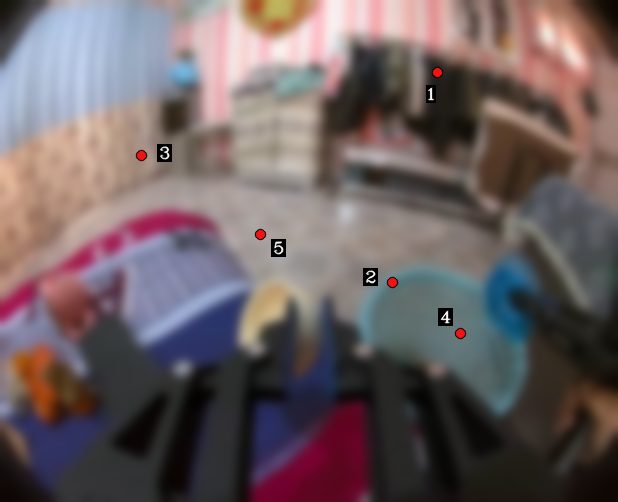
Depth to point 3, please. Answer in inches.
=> 81.1 inches
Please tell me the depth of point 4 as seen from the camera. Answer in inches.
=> 13.2 inches
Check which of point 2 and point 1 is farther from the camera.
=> point 1
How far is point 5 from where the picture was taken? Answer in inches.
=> 53.8 inches
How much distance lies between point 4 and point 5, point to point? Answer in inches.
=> 46.8 inches
